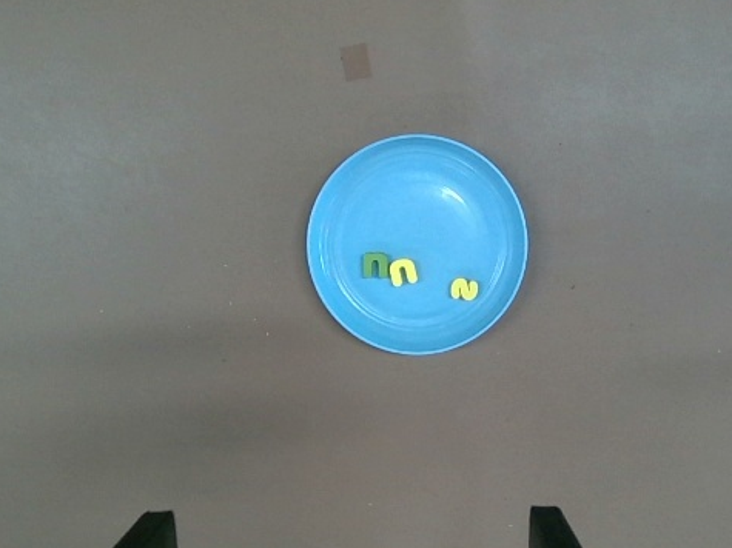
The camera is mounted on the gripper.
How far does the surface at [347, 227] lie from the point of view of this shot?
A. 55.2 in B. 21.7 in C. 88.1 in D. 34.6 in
B

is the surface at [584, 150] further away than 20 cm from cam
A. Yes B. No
A

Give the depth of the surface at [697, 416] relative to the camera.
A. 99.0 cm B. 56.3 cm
B

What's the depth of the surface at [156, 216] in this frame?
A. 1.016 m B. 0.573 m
B

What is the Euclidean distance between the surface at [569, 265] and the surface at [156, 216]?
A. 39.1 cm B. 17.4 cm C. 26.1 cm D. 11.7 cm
A

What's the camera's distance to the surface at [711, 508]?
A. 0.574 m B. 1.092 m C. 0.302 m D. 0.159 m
A

